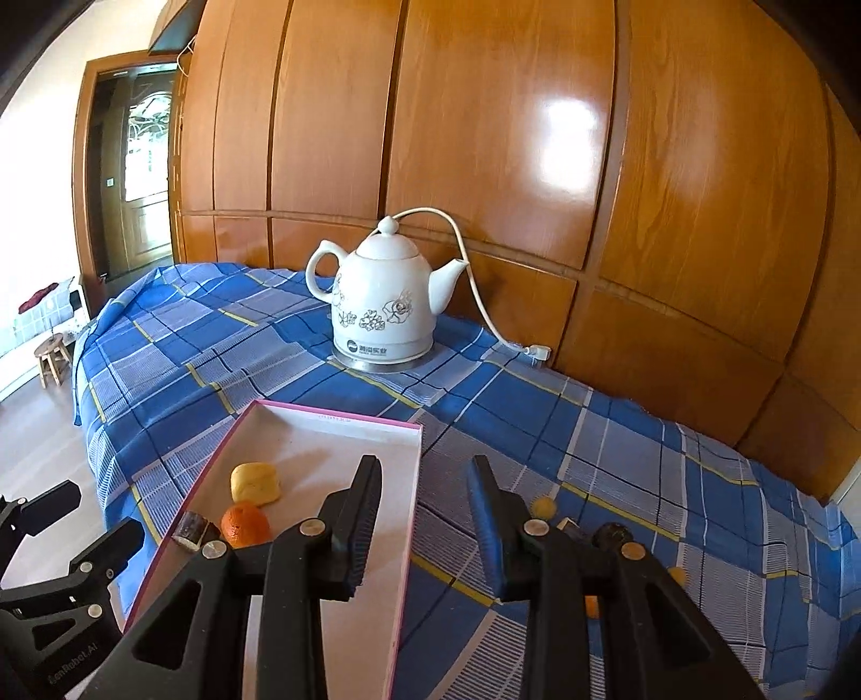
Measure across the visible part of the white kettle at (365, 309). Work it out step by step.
Physical size ≈ 18.8 cm
Opposite edges: (338, 356), (408, 238)
Size in the image = √((408 - 338)² + (356 - 238)²) = 137 px
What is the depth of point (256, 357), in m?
0.430
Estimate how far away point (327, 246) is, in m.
0.428
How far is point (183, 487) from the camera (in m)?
0.246
